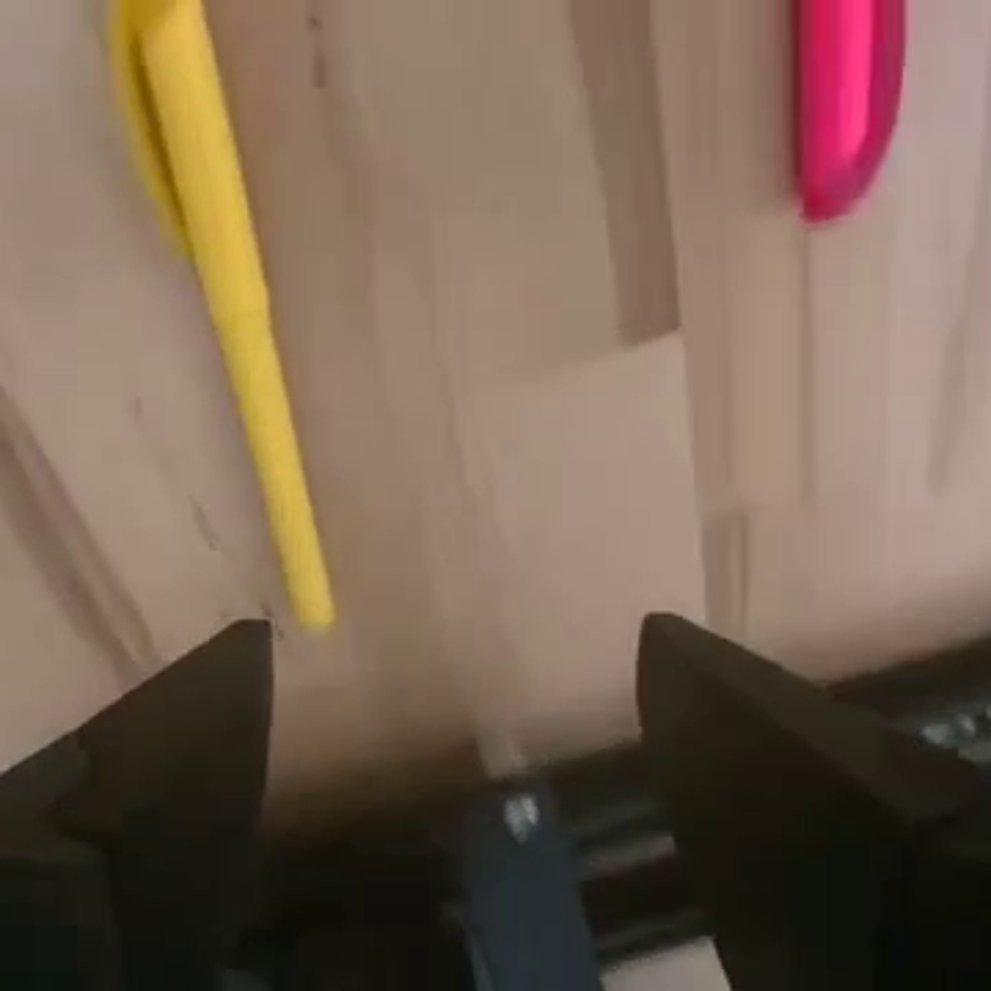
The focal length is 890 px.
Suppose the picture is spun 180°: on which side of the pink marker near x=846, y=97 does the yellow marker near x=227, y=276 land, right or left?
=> Right.
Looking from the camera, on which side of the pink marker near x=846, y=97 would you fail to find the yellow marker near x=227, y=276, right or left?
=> Right.
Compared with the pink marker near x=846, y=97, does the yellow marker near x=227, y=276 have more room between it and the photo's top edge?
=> Yes.
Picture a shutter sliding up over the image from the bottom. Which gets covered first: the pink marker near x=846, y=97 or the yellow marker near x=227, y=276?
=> The yellow marker.
